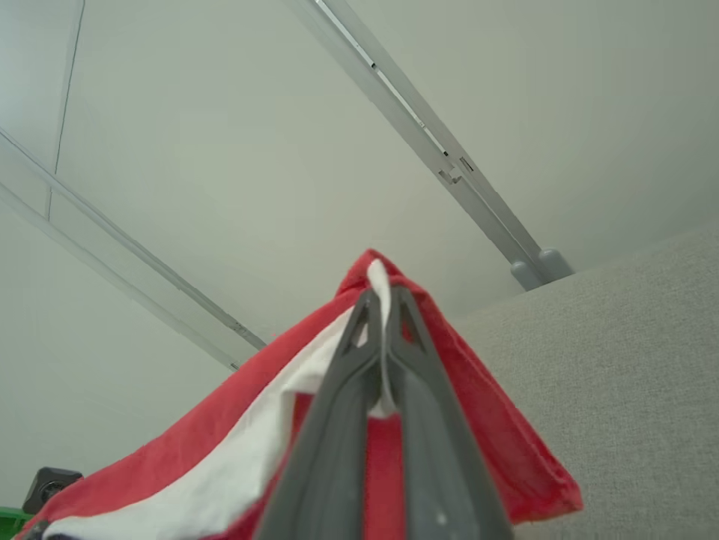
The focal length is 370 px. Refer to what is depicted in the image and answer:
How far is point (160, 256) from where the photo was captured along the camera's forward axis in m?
1.26

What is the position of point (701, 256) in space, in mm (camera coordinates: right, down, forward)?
(332, -13, 341)

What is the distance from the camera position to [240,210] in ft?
3.24

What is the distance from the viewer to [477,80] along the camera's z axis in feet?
1.95

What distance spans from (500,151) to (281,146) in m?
0.45

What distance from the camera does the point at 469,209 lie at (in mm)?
750

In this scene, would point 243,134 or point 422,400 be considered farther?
point 243,134

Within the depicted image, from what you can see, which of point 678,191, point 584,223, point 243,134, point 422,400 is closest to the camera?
point 422,400

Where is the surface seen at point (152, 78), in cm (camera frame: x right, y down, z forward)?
(-45.5, -42.1, 81.4)

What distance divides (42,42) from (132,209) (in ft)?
1.52

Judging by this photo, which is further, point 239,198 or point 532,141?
point 239,198

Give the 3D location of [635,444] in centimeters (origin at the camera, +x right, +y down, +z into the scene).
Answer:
(20.5, 13.0, 26.4)

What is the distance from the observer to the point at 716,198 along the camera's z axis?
22.35 inches

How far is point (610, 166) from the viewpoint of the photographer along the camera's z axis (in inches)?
23.64

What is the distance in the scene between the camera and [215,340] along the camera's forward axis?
4.337 ft

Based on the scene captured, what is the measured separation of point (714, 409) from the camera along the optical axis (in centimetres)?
24.3

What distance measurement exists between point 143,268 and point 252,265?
17.98 inches

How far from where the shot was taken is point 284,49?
675 millimetres

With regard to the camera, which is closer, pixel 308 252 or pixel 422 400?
pixel 422 400

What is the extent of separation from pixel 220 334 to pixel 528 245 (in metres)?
1.08

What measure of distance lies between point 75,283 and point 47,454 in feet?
1.47

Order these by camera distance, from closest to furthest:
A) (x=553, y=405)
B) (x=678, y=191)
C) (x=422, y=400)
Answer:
(x=422, y=400), (x=553, y=405), (x=678, y=191)

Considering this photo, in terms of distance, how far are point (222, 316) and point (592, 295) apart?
4.027 feet
